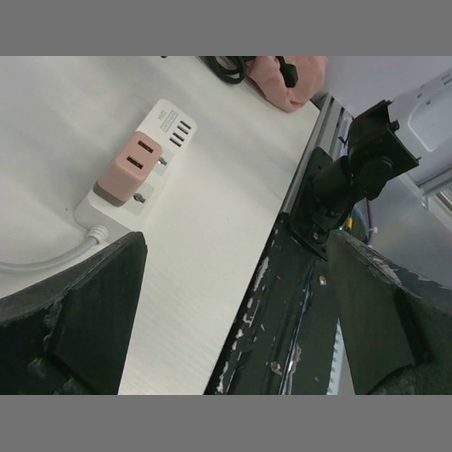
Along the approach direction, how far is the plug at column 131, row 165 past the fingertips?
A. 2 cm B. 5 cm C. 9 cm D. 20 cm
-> C
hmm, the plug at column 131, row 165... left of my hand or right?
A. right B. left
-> B
